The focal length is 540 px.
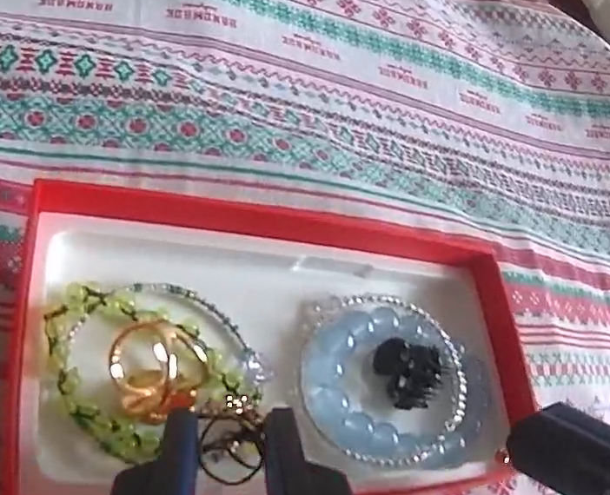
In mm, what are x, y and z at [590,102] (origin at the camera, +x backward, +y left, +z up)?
(-424, -261, 134)

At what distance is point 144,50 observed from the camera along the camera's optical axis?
0.822 feet

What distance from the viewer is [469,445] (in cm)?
17.9

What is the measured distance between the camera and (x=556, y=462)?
0.13 m

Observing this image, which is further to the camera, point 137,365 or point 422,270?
point 422,270

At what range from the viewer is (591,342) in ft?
1.01

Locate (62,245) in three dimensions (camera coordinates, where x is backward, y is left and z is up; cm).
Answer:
(-14.7, 7.2, 0.2)

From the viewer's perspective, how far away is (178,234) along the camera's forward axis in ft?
0.55

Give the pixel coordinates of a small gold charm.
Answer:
(229, 455)

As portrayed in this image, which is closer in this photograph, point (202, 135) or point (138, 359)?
point (138, 359)

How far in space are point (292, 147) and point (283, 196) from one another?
2.9cm

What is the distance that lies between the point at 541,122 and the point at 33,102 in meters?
0.38

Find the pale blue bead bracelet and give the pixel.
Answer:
(338,390)

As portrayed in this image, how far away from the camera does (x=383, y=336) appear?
186mm

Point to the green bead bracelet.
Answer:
(77, 381)

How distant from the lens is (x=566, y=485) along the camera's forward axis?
126mm

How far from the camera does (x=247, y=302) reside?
174mm

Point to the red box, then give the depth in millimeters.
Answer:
(499,304), 210 millimeters

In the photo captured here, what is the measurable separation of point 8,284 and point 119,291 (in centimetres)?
5.6

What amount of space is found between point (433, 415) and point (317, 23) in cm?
25.6
